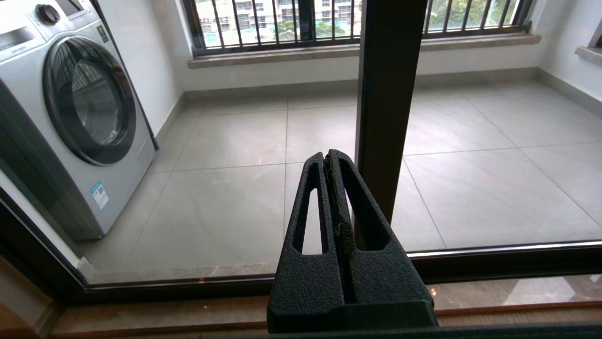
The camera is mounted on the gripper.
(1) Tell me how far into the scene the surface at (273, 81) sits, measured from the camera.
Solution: approx. 220.0 centimetres
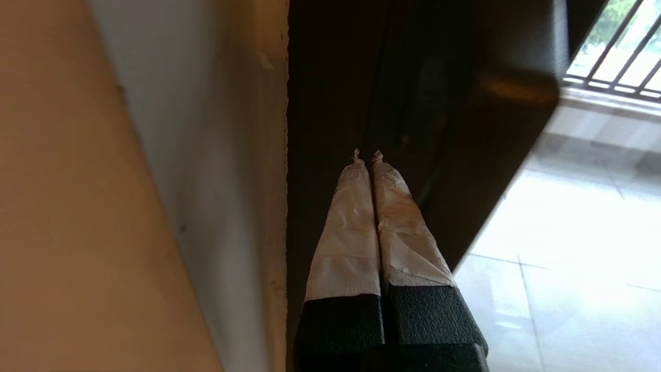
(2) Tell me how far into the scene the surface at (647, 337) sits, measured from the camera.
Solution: approx. 118.8 centimetres
